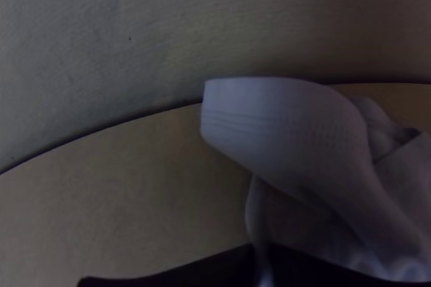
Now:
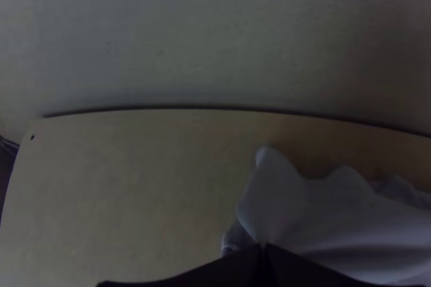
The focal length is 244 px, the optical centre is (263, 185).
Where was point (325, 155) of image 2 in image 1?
[210, 162]
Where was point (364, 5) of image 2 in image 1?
out of view
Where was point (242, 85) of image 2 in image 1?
[82, 96]
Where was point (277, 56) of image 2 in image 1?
[92, 37]
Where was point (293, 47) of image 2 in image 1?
[101, 13]
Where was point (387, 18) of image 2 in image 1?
out of view
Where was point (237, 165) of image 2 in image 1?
[84, 219]
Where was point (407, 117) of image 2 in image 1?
[366, 56]
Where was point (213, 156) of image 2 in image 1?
[61, 212]
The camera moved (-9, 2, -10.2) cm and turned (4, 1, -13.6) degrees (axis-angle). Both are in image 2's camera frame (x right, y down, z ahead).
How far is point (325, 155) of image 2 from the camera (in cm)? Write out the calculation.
In image 1: (210, 162)
Lens distortion: small
With the camera's turn undone = (210, 162) rotated by (-4, -1, 13.6) degrees = (211, 167)
Parallax in x = 211 - 325 = -114 px
Pixels from centre = 211 - 263 = -52 px
Depth = (focal length * move right - pixels from centre * move ahead) / parallax = (244 * (-9) - (-52) * (-10.2)) / (-114) = (-2196 - 530.4) / (-114) = -2726.4 / (-114) = 23.9 cm
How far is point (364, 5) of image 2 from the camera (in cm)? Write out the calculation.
In image 1: out of view, so can't triangulate
Depth ≈ 14.0 cm
